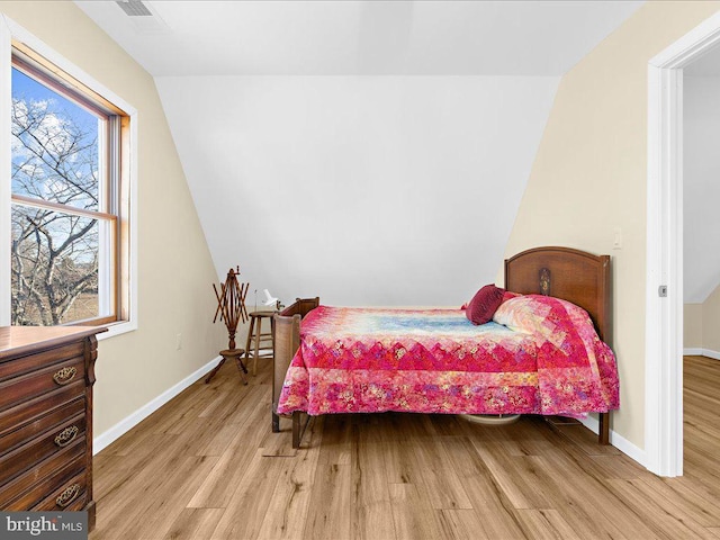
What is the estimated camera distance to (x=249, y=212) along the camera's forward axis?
3.91m

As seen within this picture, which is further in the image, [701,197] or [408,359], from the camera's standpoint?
[701,197]

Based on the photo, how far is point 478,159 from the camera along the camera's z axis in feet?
11.7

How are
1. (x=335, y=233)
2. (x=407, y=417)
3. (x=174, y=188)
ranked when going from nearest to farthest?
1. (x=407, y=417)
2. (x=174, y=188)
3. (x=335, y=233)

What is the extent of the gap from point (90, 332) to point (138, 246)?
57.2 inches

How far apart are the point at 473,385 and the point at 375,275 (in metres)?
2.23

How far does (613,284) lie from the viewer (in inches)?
96.0

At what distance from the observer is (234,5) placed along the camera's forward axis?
2230 mm

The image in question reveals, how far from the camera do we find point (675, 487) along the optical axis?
1.96 metres

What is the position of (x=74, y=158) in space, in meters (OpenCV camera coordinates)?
(-1.78, -0.70, 2.41)

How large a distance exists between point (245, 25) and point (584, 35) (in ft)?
7.22

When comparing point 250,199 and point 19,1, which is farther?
point 250,199

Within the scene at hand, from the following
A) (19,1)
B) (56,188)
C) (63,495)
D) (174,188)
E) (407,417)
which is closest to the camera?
(63,495)

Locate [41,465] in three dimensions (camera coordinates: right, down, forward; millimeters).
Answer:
(-1107, 677, 1338)

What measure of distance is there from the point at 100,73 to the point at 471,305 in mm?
3072

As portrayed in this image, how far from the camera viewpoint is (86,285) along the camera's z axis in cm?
252

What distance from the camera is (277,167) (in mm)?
3582

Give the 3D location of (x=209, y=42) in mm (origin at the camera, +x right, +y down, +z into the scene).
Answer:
(-1014, -1538, 2604)

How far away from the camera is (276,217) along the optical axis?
13.0 ft

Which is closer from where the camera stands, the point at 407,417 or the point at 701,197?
the point at 407,417

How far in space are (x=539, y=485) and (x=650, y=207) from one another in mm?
1601

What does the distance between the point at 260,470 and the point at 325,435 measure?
56cm

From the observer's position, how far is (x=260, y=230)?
405cm
